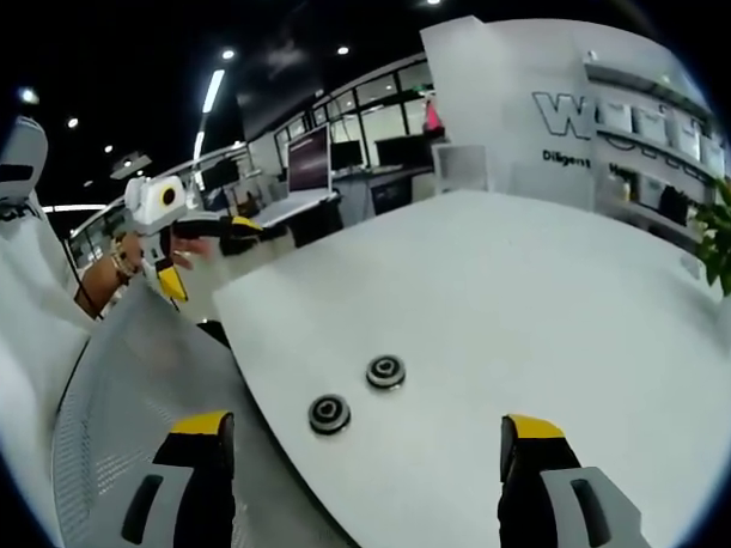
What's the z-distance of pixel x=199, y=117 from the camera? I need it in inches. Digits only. 113.2
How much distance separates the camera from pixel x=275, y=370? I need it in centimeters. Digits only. 30.5
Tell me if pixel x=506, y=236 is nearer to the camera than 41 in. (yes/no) yes
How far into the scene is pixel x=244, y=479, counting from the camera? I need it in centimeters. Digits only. 16.7
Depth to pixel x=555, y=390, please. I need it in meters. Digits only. 0.194
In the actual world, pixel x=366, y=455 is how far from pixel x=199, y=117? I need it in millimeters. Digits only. 4710
